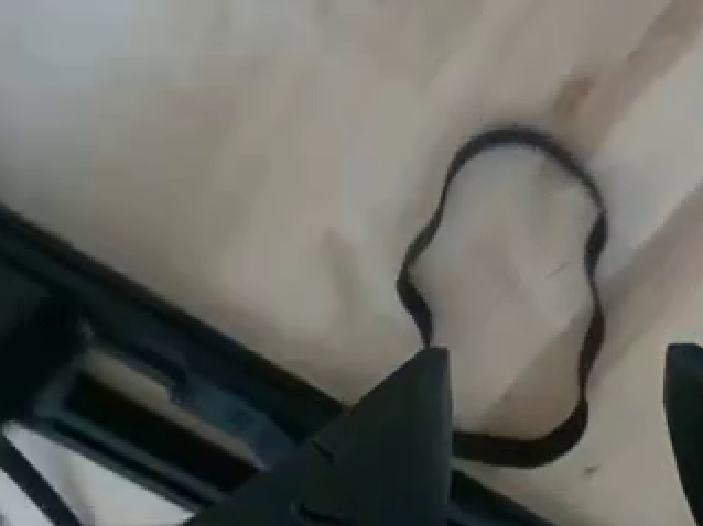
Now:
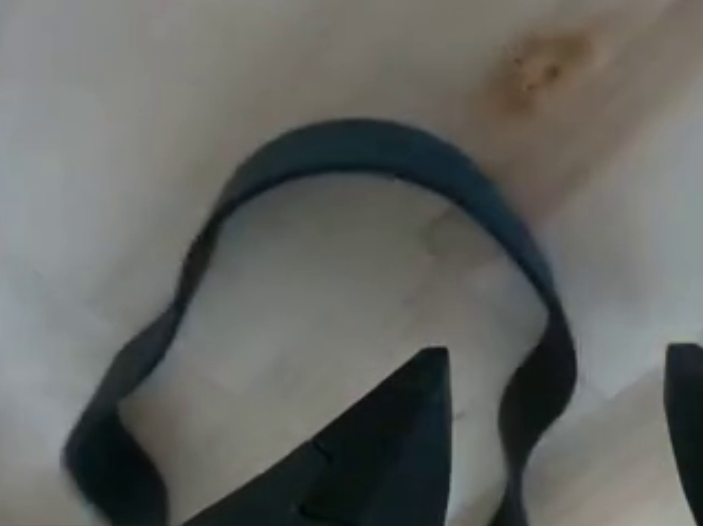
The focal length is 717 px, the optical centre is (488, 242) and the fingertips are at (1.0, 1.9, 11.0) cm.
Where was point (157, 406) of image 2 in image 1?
[429, 269]
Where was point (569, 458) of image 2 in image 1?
[625, 283]
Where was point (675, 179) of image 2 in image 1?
[646, 131]
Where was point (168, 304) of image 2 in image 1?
[429, 222]
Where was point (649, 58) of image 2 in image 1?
[621, 83]
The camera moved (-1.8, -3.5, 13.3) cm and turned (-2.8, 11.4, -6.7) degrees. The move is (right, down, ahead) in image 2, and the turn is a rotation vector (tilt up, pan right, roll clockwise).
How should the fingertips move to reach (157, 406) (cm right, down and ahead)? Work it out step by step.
In image 1: (429, 269)
Lens distortion: small
Without the rotation = (429, 269) rotated by (2.8, -11.4, 6.7) degrees = (281, 218)
Disparity in y = 218 - 406 = -188 px
Pixels from centre = 218 - 242 = -24 px
Depth = (focal length * move down - pixels from centre * move ahead) / disparity = (717 * (-3.5) - (-24) * 13.3) / (-188) = (-2509.5 - (-319.2)) / (-188) = -2190.3 / (-188) = 11.7 cm
Right of the camera = (x - centre x) * depth / focal length = (157 - 488) * 11.7 / 717 = -5.4 cm
Down from the camera = (y - centre y) * depth / focal length = (406 - 242) * 11.7 / 717 = 2.7 cm
Offset = (right, down, depth) - fingertips = (-5.4, 2.7, 11.7) - (1.0, 1.9, 11.0) = (-6.4, 0.8, 0.7) cm
Would closing now pinch that exact spot? no
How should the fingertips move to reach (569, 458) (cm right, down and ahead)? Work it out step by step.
In image 1: (625, 283)
Lens distortion: small
Without the rotation = (625, 283) rotated by (2.8, -11.4, 6.7) degrees = (477, 255)
Disparity in y = 255 - 458 = -203 px
Pixels from centre = 255 - 242 = 13 px
Depth = (focal length * move down - pixels from centre * move ahead) / disparity = (717 * (-3.5) - 13 * 13.3) / (-203) = (-2509.5 - 172.9) / (-203) = -2682.4 / (-203) = 13.2 cm
Right of the camera = (x - centre x) * depth / focal length = (569 - 488) * 13.2 / 717 = 1.5 cm
Down from the camera = (y - centre y) * depth / focal length = (458 - 242) * 13.2 / 717 = 4.0 cm
Offset = (right, down, depth) - fingertips = (1.5, 4.0, 13.2) - (1.0, 1.9, 11.0) = (0.5, 2.1, 2.2) cm
Would closing now pinch that exact spot? no
